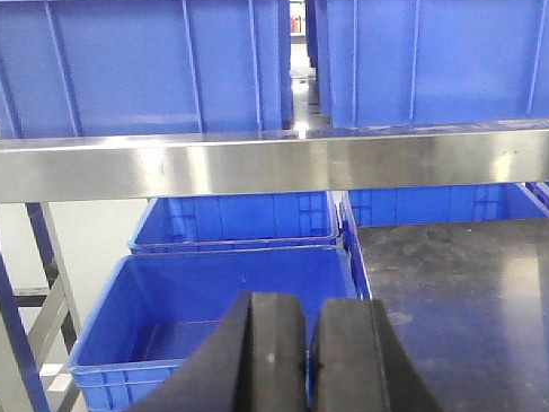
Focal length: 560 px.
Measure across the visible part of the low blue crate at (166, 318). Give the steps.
Actual size ≈ 50.1 cm
Endpoints: (69, 359), (337, 247)
Size in pixels = √((337 − 69)² + (359 − 247)²) = 290 px
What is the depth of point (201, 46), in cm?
57.9
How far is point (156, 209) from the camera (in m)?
1.264
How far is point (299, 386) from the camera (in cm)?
9.4
